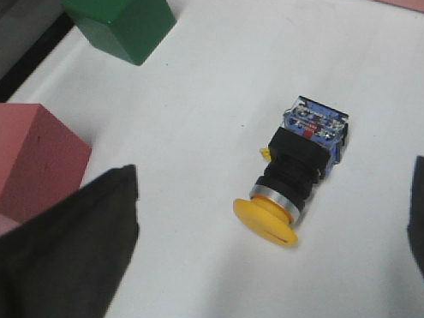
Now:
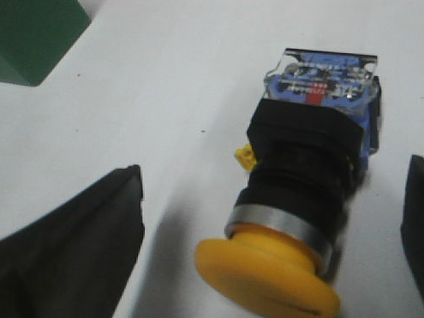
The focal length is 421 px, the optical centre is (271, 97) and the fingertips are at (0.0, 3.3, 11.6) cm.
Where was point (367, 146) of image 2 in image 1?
[333, 161]
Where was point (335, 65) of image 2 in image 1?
[324, 115]
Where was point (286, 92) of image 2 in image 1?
[294, 125]
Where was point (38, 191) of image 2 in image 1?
[141, 140]
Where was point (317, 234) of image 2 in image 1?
[293, 206]
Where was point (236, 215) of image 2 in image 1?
[255, 189]
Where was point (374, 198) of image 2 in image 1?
[331, 189]
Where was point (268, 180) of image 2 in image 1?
[273, 175]
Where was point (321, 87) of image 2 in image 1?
[313, 128]
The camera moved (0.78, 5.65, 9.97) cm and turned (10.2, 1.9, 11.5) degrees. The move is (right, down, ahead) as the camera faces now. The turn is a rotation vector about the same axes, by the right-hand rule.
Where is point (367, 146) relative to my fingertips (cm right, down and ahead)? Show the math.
In image 1: (333, 161)
Lens distortion: small
Without the rotation = (333, 161) rotated by (-10.2, -1.9, -11.5) degrees = (341, 227)
Disparity in y = 227 - 146 = 81 px
Pixels from centre = 227 - 97 = 130 px
Depth = (focal length × move down - pixels from centre × move ahead) / disparity = (421 × 5.65 - 130 × 9.97) / 81 = (2378.65 - 1296.1) / 81 = 1082.55 / 81 = 13.4 cm
Right of the camera = (x - centre x) × depth / focal length = (367 - 271) × 13.4 / 421 = 3.1 cm
Down from the camera = (y - centre y) × depth / focal length = (146 - 97) × 13.4 / 421 = 1.6 cm
Offset = (right, down, depth) - fingertips = (3.1, 1.6, 13.4) - (0.0, 3.3, 11.6) = (3.1, -1.7, 1.8) cm
Is that point where the fingertips would close? no
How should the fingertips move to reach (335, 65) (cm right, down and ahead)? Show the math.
In image 1: (324, 115)
Lens distortion: small
Without the rotation = (324, 115) rotated by (-10.2, -1.9, -11.5) degrees = (321, 181)
Disparity in y = 181 - 65 = 116 px
Pixels from centre = 181 - 97 = 84 px
Depth = (focal length × move down - pixels from centre × move ahead) / disparity = (421 × 5.65 - 84 × 9.97) / 116 = (2378.65 - 837.48) / 116 = 1541.17 / 116 = 13.3 cm
Right of the camera = (x - centre x) × depth / focal length = (335 - 271) × 13.3 / 421 = 2.0 cm
Down from the camera = (y - centre y) × depth / focal length = (65 - 97) × 13.3 / 421 = -1.0 cm
Offset = (right, down, depth) - fingertips = (2.0, -1.0, 13.3) - (0.0, 3.3, 11.6) = (2.0, -4.3, 1.7) cm
Is that point where the fingertips would close? no
